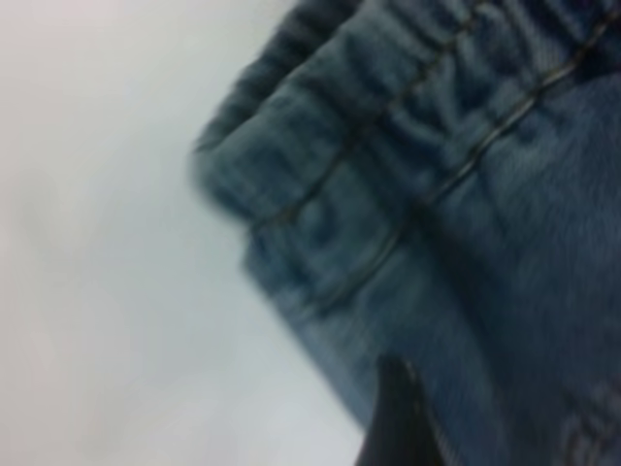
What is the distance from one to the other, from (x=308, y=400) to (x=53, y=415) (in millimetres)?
106

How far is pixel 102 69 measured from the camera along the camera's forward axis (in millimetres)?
198

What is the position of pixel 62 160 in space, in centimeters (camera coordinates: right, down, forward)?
(-8.5, -2.7, 21.0)

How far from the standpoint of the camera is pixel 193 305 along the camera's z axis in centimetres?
21.1

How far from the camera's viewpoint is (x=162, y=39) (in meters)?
0.191

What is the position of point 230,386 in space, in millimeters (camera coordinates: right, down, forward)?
(-27, 54, 216)

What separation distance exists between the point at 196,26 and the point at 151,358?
0.119 m

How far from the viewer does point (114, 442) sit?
234mm

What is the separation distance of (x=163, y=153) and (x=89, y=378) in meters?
0.094

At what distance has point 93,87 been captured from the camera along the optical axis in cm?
20.0

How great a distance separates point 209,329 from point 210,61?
9.2 cm

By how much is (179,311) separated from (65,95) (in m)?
0.084

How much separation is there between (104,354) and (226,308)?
0.055 meters

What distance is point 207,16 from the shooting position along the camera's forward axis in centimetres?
18.6

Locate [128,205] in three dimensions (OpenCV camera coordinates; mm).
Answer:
(-62, -11, 208)

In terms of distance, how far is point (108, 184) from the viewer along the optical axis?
208mm

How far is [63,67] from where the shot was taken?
0.201 metres

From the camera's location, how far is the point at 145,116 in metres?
0.199
